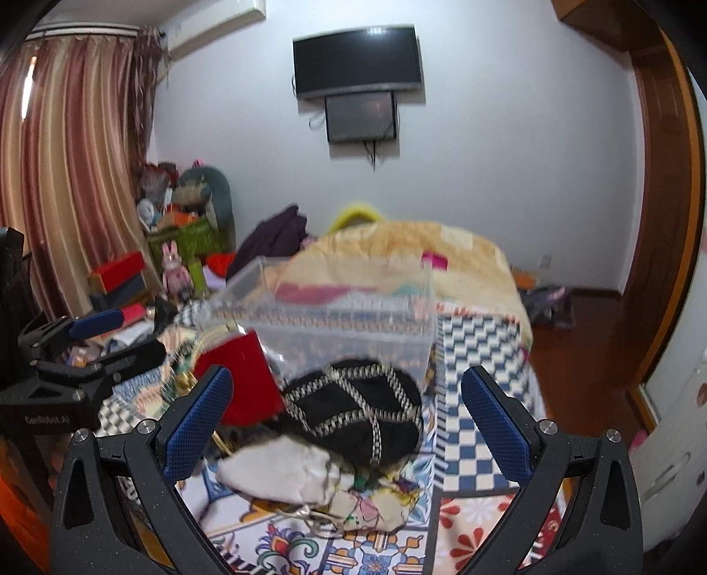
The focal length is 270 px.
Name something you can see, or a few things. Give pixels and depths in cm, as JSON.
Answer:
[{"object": "TV", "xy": [358, 62], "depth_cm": 113.5}, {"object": "white cloth pouch", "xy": [287, 473], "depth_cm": 16.1}]

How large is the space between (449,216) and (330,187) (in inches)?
29.74

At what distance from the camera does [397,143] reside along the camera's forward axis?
1400 millimetres

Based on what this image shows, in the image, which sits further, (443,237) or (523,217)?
(523,217)

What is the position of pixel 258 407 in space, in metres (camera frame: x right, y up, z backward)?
(-0.065, -0.085, -0.185)

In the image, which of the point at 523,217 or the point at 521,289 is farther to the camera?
the point at 523,217

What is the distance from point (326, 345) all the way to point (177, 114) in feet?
7.62

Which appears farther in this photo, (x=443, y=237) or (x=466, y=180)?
(x=466, y=180)

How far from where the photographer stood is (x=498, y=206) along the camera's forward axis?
143.0cm

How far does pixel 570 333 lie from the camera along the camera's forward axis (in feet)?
3.88

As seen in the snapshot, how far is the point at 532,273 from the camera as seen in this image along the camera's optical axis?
5.120ft

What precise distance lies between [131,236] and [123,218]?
0.476 feet

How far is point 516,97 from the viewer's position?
106.0cm

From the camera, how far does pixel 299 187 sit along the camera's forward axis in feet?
5.42

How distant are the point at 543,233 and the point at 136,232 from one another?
2.73m

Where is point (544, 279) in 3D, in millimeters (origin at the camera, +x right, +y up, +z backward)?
(1411, 100, -1559)

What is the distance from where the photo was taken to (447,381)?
264 mm

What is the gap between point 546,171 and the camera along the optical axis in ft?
4.03
